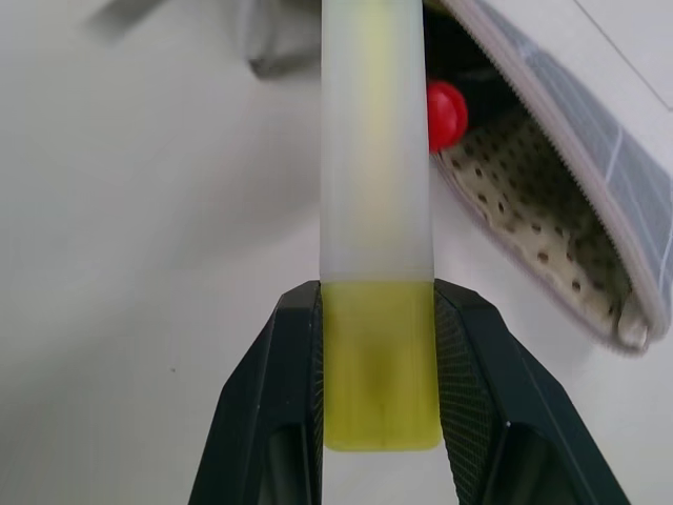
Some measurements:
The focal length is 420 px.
[request] Which is nearest the camera out of the highlighter at column 373, row 158 and pixel column 206, row 42?
A: the highlighter at column 373, row 158
B: pixel column 206, row 42
[reply] A
[request] Which is nearest the camera out of pixel column 240, row 85 and pixel column 361, row 447?
A: pixel column 240, row 85
B: pixel column 361, row 447
[reply] B
[request] how far is it the highlighter at column 373, row 158 to pixel column 344, row 255
A: 2.3 centimeters
B: 3.7 centimeters
[reply] A
[request] How far back from the lens is pixel column 378, row 117?
A: 23.6 centimeters
B: 9.7 centimeters
C: 6.2 centimeters
D: 15.1 centimeters
[reply] B
[request] How far away from the viewer does pixel column 344, row 255 sit?
A: 17.7 centimeters
B: 9.1 centimeters
[reply] B
[request] Need to know the nearer one: pixel column 370, row 449 or pixel column 587, row 166.
A: pixel column 370, row 449
B: pixel column 587, row 166
[reply] A
